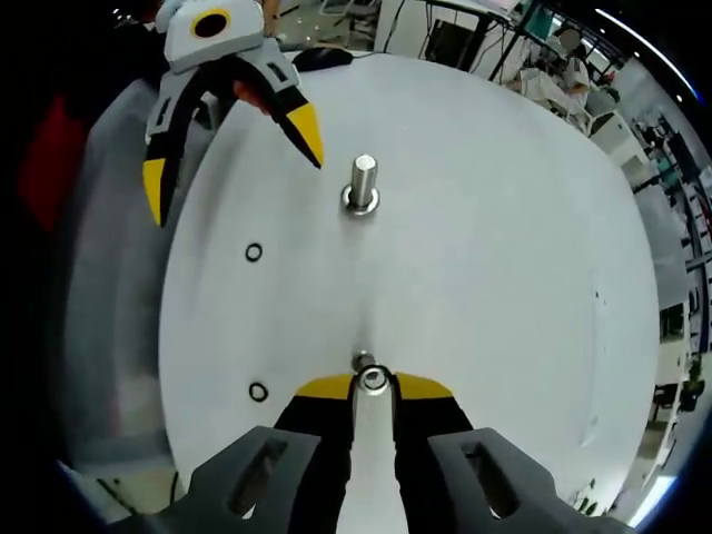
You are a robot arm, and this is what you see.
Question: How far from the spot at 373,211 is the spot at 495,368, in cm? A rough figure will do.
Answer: around 20 cm

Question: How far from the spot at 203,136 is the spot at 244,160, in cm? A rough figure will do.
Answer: around 10 cm

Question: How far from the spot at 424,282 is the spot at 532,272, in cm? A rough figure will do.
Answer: around 15 cm

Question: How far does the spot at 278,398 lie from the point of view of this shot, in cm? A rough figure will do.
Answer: around 18 cm

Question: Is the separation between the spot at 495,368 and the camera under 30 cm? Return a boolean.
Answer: true

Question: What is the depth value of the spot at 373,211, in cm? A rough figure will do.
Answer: around 23 cm

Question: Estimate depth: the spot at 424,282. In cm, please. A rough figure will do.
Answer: around 21 cm

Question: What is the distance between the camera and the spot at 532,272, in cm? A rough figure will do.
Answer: around 23 cm

